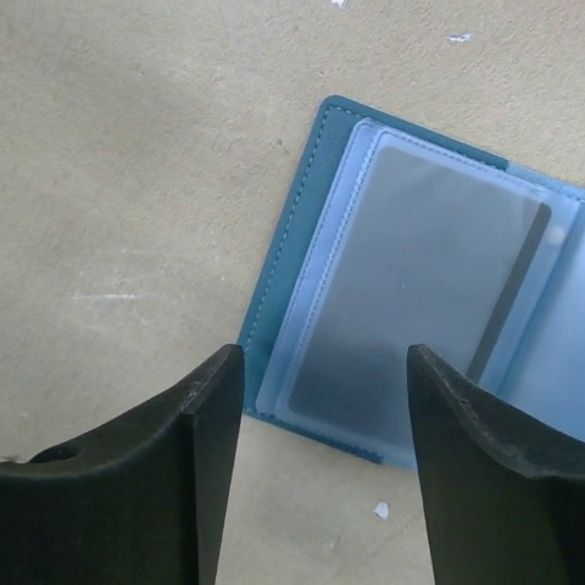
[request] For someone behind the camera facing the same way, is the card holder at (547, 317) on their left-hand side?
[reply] no
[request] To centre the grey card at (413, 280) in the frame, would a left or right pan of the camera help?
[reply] right
